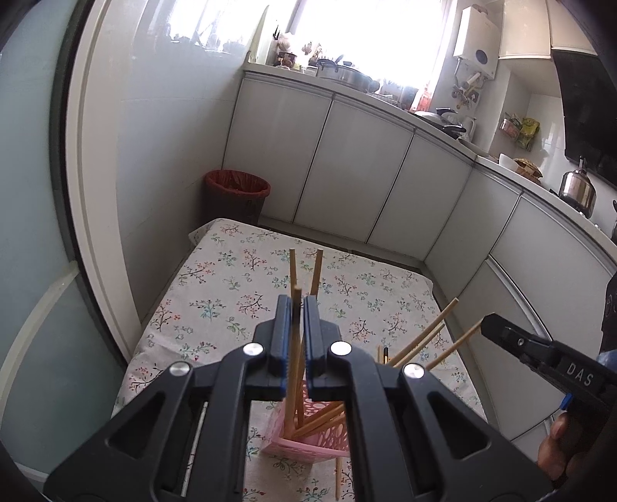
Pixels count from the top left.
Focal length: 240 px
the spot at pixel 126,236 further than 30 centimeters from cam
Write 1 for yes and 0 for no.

1

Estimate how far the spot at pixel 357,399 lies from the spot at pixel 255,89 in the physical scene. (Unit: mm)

1064 millimeters.

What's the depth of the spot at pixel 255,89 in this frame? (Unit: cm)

84.0 centimeters.

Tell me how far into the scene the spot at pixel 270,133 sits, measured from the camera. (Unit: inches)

37.1 inches.

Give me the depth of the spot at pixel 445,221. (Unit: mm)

1119 millimeters.

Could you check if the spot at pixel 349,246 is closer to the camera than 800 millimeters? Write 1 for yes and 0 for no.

0

